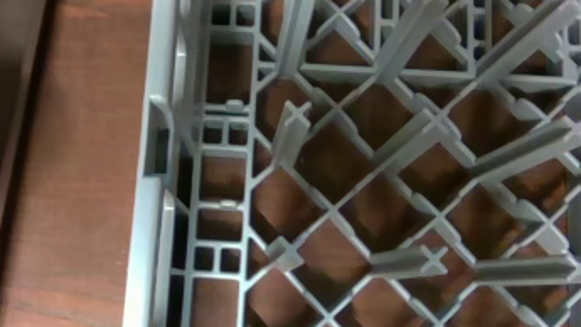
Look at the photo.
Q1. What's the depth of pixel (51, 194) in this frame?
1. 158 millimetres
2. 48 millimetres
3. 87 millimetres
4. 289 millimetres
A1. 4

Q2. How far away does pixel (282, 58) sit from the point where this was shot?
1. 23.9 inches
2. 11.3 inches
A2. 2

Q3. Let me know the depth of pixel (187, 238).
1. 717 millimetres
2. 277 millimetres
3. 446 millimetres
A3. 2

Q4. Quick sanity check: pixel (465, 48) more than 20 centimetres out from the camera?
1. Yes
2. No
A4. 1

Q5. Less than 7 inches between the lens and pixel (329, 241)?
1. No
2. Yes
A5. 1

